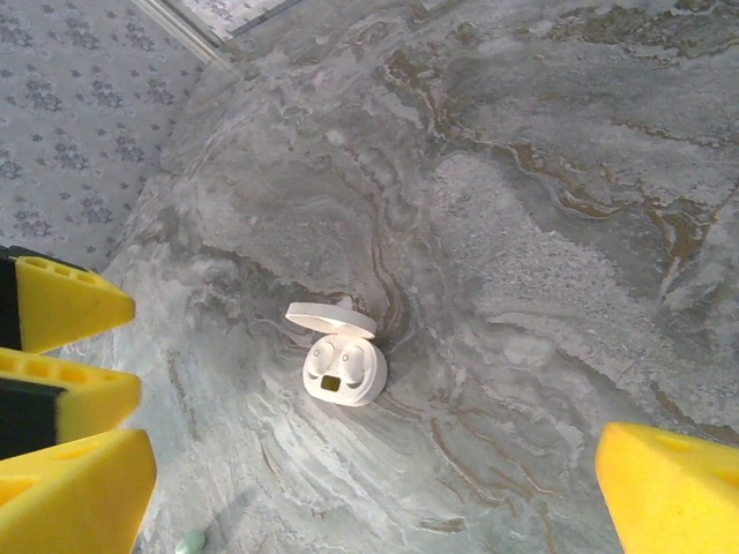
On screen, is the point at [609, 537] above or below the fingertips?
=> below
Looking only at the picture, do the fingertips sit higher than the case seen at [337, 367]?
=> no
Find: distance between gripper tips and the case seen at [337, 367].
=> 17.9 centimetres
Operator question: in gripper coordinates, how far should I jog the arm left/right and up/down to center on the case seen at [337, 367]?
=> left by 2.0 centimetres, down by 9.2 centimetres
